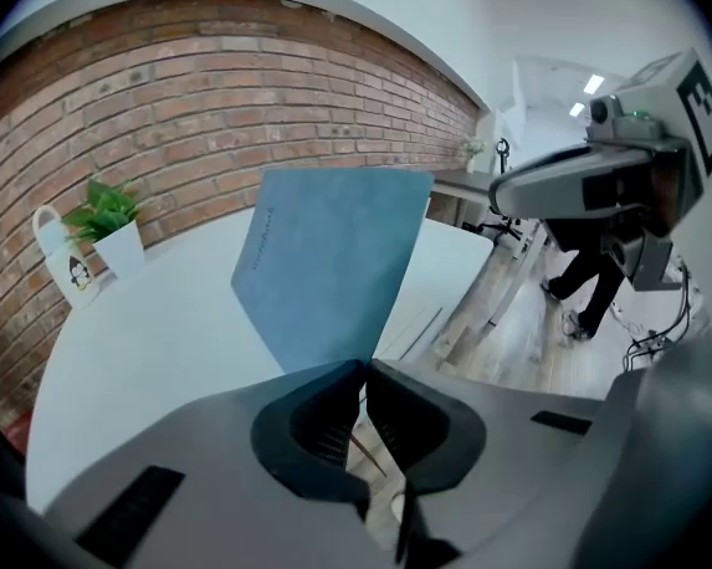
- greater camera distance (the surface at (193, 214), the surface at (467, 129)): the surface at (467, 129)
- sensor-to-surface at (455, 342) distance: 98.1 cm
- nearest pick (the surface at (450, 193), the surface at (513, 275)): the surface at (450, 193)
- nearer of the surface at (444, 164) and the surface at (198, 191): the surface at (198, 191)
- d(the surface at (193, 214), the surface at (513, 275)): 217.9 cm
